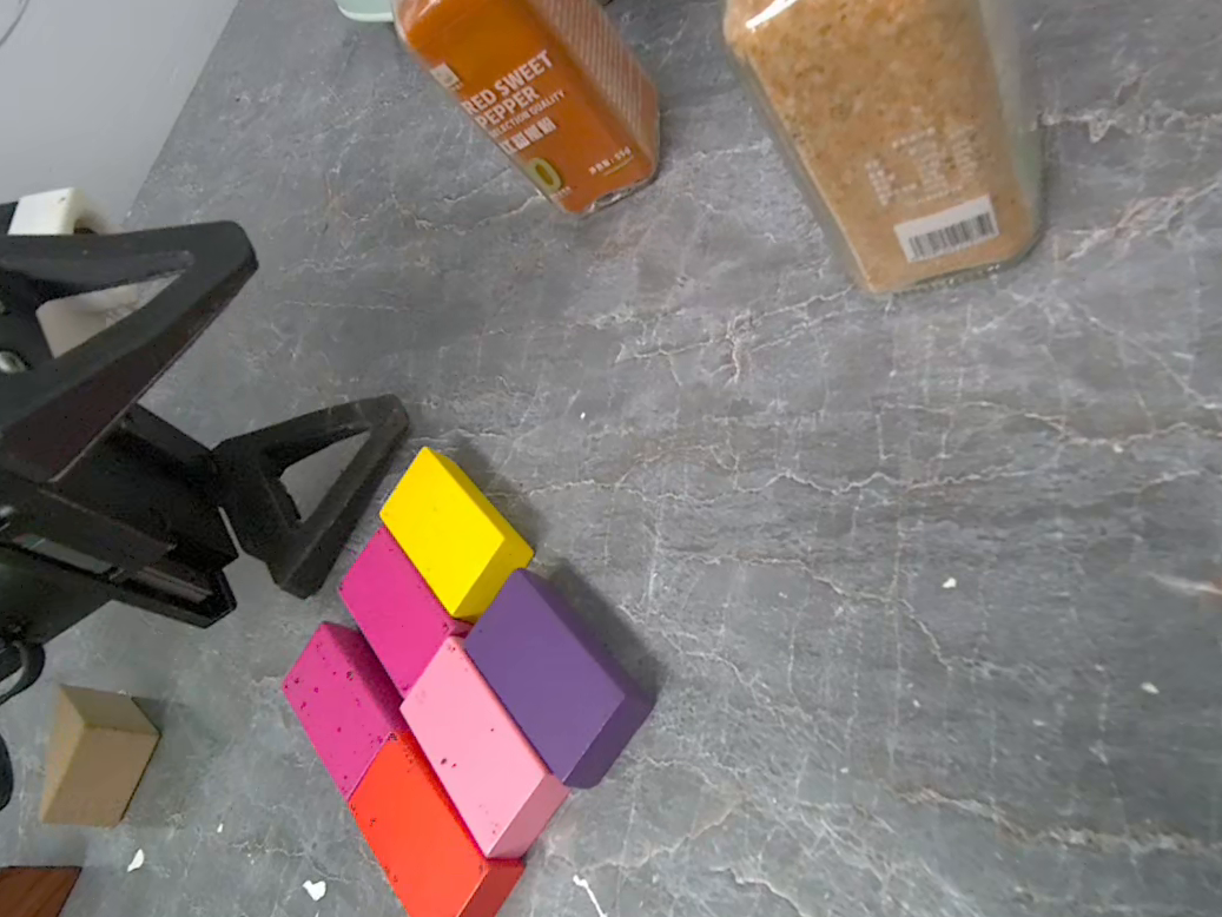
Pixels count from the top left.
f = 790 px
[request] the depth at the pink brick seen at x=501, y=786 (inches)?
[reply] Roughly 8.7in.
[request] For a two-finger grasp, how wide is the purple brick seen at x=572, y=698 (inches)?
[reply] Roughly 1.3in.
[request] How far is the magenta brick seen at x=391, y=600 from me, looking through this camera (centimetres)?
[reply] Roughly 26.9cm.
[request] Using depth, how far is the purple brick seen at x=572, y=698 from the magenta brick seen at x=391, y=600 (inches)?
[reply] Roughly 3.5in.
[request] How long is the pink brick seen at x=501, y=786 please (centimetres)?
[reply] Roughly 6.1cm.
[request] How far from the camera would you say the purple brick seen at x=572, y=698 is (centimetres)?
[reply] Roughly 21.8cm.
